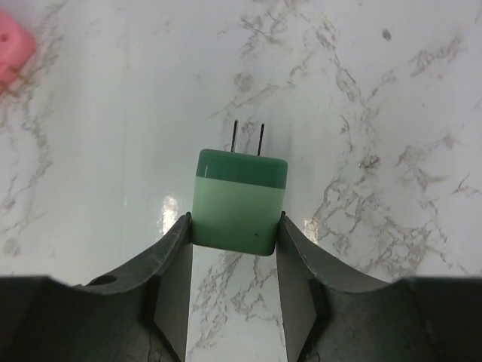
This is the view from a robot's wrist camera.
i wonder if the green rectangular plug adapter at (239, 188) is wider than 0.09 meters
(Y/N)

N

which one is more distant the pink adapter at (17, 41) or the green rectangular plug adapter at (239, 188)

pink adapter

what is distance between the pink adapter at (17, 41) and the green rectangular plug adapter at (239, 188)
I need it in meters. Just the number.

0.187

